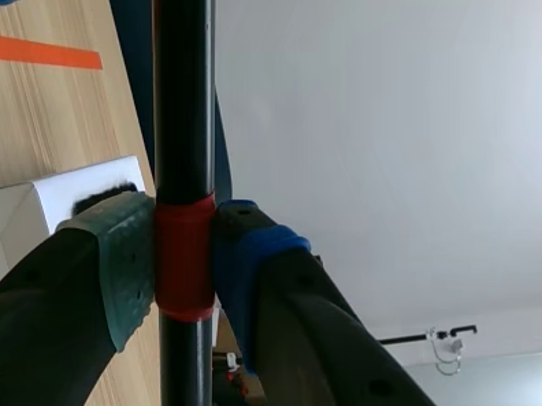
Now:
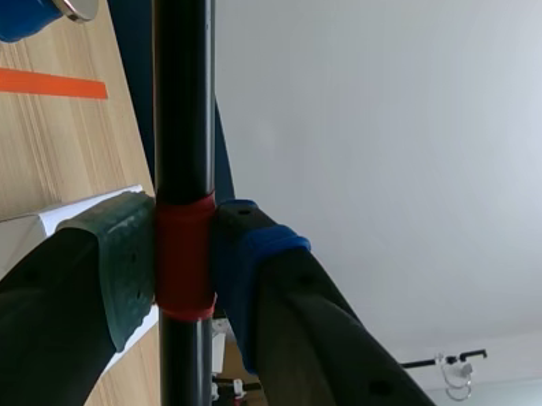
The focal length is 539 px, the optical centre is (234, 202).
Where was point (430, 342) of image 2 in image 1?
[421, 318]
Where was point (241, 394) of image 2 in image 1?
[234, 367]
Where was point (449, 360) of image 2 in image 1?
[440, 335]
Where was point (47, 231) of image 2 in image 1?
[41, 199]
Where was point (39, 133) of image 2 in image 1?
[32, 102]
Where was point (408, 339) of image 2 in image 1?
[400, 315]
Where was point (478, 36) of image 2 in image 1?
[478, 11]
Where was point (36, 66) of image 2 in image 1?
[29, 33]
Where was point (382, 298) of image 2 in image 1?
[375, 274]
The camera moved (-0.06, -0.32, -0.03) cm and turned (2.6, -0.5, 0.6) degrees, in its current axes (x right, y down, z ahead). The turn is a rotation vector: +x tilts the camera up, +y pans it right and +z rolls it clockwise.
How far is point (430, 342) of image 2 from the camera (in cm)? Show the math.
Match in image 1: (421, 318)
Lens distortion: small
Corrected for the turn = (421, 318) rotated by (-2.6, 0.5, -0.6) degrees = (430, 342)
Disparity in x = 430 - 430 = 0 px, too small to triangulate
Estimated depth: about 258.8 cm
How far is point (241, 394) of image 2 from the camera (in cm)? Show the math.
Match in image 1: (234, 367)
Lens distortion: small
Corrected for the turn = (234, 367) rotated by (-2.6, 0.5, -0.6) degrees = (241, 394)
Disparity in x = 241 - 241 = 0 px, too small to triangulate
Estimated depth: about 193.7 cm
